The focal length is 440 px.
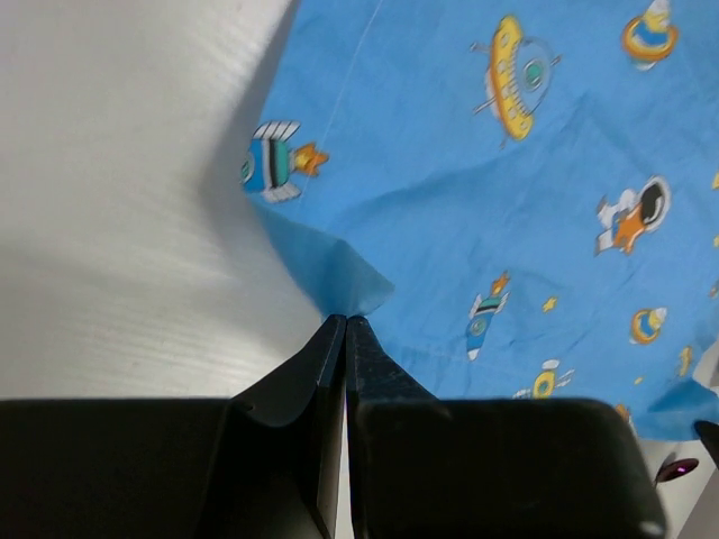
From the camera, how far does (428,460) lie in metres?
0.031

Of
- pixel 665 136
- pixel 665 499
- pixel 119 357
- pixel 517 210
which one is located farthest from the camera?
pixel 665 499

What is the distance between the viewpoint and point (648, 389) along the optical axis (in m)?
0.412

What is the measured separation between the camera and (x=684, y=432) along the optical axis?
438 mm

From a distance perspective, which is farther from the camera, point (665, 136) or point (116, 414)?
point (665, 136)

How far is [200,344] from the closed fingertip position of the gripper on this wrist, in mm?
65

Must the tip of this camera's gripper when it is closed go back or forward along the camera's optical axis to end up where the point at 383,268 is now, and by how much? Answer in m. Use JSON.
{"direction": "forward", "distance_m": 0.058}

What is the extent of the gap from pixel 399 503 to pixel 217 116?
0.152m

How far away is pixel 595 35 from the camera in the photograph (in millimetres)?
237

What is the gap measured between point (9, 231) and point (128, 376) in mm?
63

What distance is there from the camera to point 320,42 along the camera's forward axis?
0.163 metres

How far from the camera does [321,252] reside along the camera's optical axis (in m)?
0.170

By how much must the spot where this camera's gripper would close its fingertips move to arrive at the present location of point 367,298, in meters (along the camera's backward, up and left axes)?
(-0.006, 0.008, -0.008)

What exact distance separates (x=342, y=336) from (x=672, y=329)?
39.9cm

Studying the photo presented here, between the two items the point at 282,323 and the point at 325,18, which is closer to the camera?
the point at 325,18

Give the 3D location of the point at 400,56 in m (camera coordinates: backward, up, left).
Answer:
(-0.182, 0.091, -0.016)

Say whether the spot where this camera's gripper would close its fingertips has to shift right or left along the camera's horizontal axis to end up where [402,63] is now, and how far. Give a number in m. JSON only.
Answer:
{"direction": "right", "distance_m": 0.023}

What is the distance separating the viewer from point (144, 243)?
153 millimetres

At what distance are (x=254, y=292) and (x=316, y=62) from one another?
0.092 m

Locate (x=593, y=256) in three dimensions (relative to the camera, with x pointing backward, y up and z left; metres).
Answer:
(-0.296, 0.013, -0.156)

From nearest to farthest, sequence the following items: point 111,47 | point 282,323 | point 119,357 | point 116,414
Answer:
1. point 116,414
2. point 111,47
3. point 119,357
4. point 282,323

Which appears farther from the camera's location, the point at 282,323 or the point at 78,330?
the point at 282,323

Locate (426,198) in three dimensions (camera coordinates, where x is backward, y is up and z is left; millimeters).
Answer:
(-210, 37, -30)

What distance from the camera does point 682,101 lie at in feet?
0.968

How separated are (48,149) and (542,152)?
225mm

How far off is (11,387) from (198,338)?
0.061m

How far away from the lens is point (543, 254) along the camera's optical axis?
0.872ft
